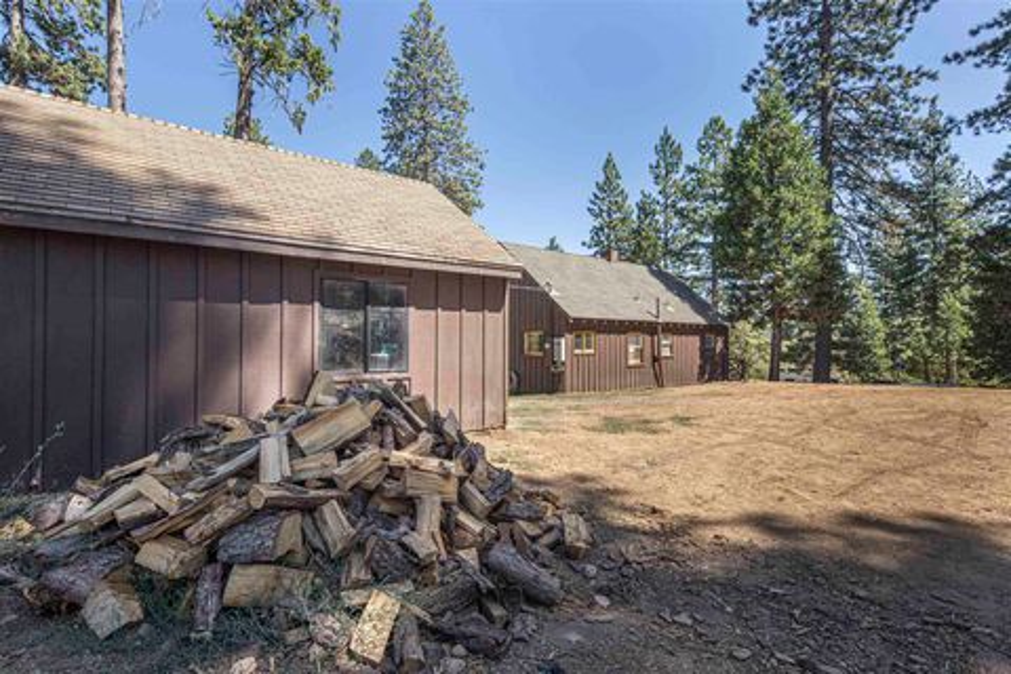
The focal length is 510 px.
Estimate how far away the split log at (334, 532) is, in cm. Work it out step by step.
Endpoints: (320, 505), (346, 550)
Real span ~ 32.8 cm
Span in pixels = sqrt((346 - 320)**2 + (550 - 505)**2) = 52 px
Distance = focal length * real span / span in pixels = 510 * 32.8 / 52 = 321.7 cm
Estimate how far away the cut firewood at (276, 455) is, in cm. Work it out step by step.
Endpoints: (274, 434), (274, 483)
Real span ~ 34.3 cm
Span in pixels = 483 - 434 = 49 px
Distance = focal length * real span / span in pixels = 510 * 34.3 / 49 = 357.0 cm
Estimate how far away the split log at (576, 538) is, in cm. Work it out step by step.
Endpoints: (576, 512), (578, 558)
Real span ~ 35.9 cm
Span in pixels = sqrt((578 - 576)**2 + (558 - 512)**2) = 46 px
Distance = focal length * real span / span in pixels = 510 * 35.9 / 46 = 398.0 cm
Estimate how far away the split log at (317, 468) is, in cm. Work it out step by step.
Endpoints: (290, 469), (338, 463)
Real span ~ 33.6 cm
Span in pixels = sqrt((338 - 290)**2 + (469 - 463)**2) = 48 px
Distance = focal length * real span / span in pixels = 510 * 33.6 / 48 = 357.0 cm
